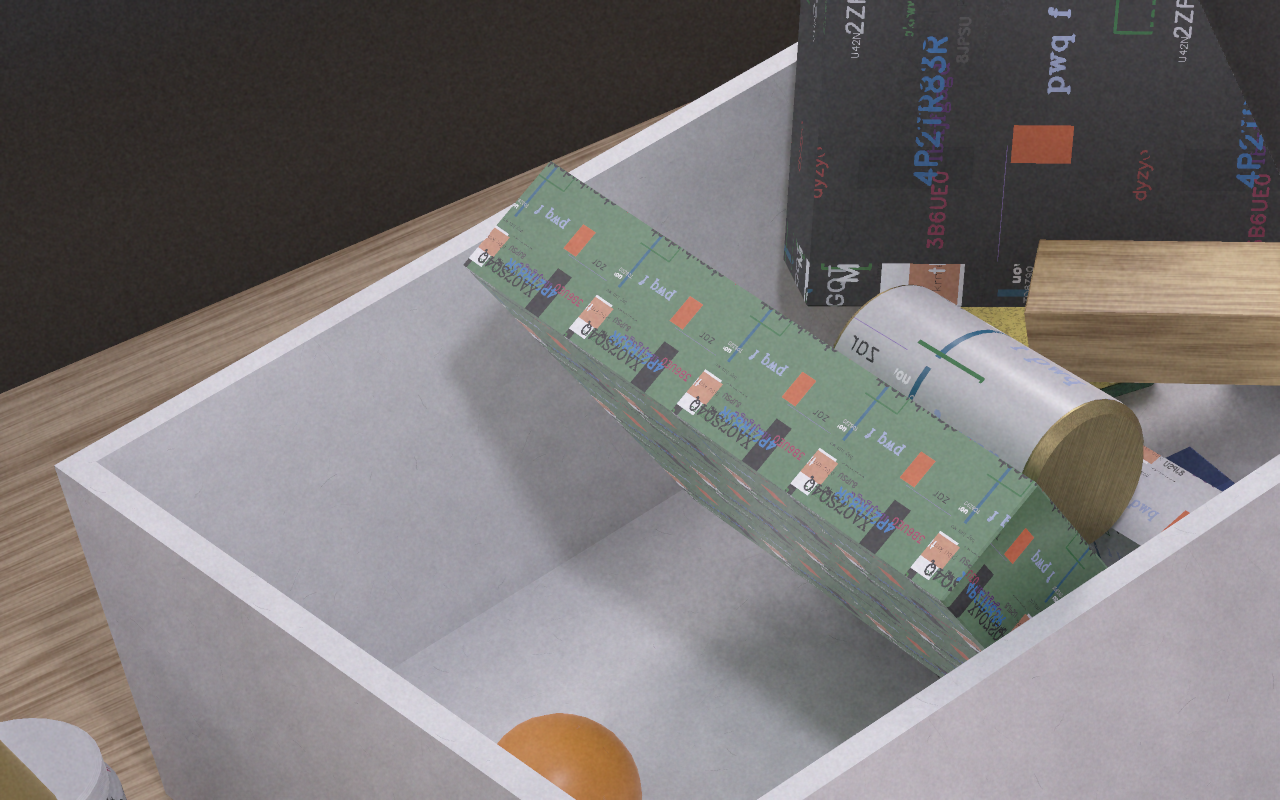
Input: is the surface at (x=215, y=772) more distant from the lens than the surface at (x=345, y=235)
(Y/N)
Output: N
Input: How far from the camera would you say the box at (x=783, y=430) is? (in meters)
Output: 1.55 m from the camera.
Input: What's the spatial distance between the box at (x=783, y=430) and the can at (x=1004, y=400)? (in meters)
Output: About 0.13 m apart.
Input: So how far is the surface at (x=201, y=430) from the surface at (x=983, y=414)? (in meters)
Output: It's about 0.32 m.
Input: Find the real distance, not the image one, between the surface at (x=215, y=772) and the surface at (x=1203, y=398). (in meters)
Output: 0.47 m or so.
